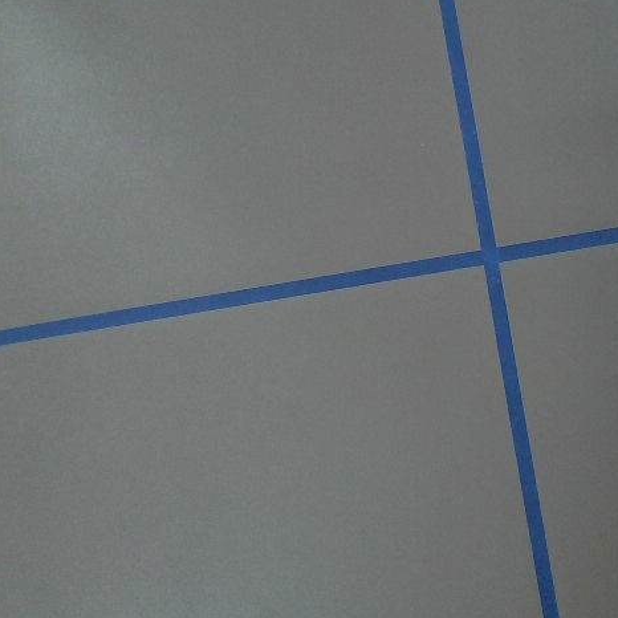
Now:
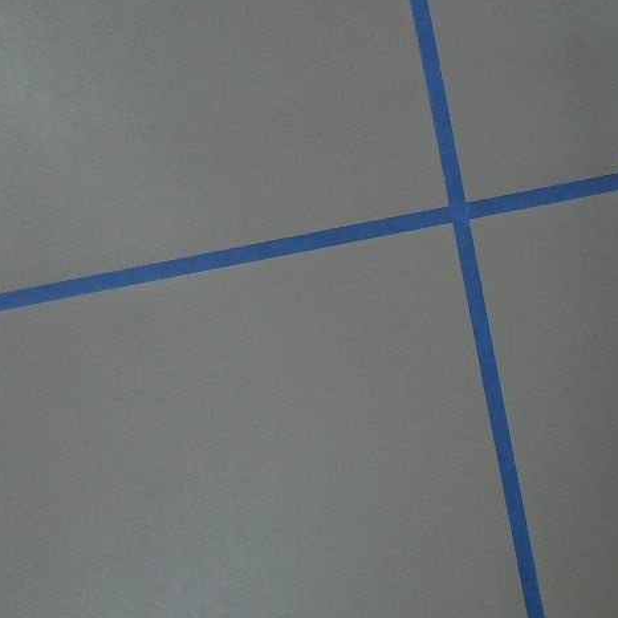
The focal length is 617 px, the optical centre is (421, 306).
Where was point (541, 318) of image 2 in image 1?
[562, 353]
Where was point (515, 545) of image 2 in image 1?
[535, 563]
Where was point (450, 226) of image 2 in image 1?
[481, 268]
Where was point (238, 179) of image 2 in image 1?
[293, 221]
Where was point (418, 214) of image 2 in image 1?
[453, 256]
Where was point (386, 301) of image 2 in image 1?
[422, 334]
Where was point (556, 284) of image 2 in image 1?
[576, 322]
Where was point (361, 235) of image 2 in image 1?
[401, 273]
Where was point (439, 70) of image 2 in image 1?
[475, 131]
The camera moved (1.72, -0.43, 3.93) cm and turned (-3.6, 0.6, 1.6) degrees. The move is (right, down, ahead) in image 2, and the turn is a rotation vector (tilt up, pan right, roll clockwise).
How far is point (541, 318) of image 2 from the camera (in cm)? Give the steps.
Match in image 1: (562, 353)
Lens distortion: small
Corrected for the turn = (562, 353) rotated by (3.6, -0.6, -1.6) degrees = (556, 310)
Shift in x = 556 − 541 = 15 px
Pixels from centre = 556 − 421 = 135 px
Depth = (focal length × move right − pixels from centre × move ahead) / shift = (617 × 1.72 − 135 × 3.93) / 15 = (1061.24 − 530.55) / 15 = 530.69 / 15 = 35.4 cm
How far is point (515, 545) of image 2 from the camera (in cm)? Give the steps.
Match in image 1: (535, 563)
Lens distortion: small
Corrected for the turn = (535, 563) rotated by (3.6, -0.6, -1.6) degrees = (532, 515)
Shift in y = 515 − 545 = -30 px
Pixels from centre = 515 − 306 = 209 px
Depth = (focal length × move down − pixels from centre × move ahead) / shift = (617 × (-0.43) − 209 × 3.93) / (-30) = (-265.31 − 821.37) / (-30) = -1086.68 / (-30) = 36.2 cm
